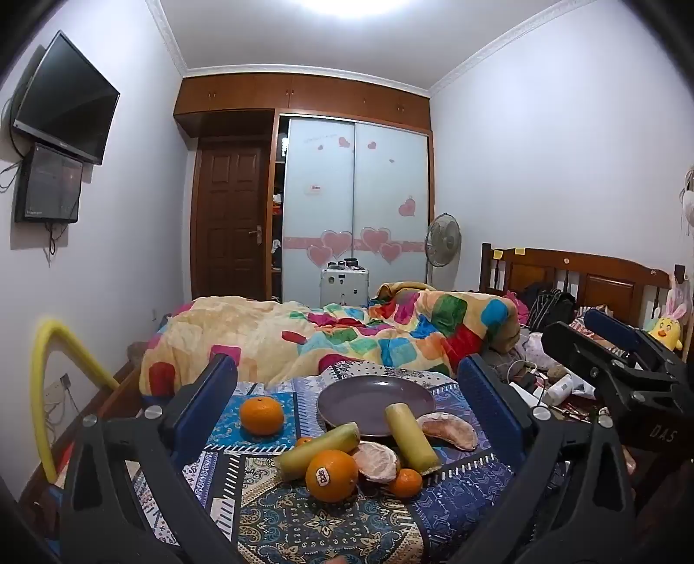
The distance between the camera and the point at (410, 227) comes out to 2.44m.
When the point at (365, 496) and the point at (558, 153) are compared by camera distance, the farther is the point at (558, 153).
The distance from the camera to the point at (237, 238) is 2.62m.
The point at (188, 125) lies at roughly 1.98m from the camera.
